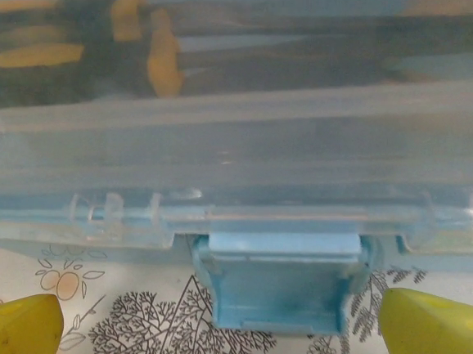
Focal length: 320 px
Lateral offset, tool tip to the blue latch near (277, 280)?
0.5 in to the right.

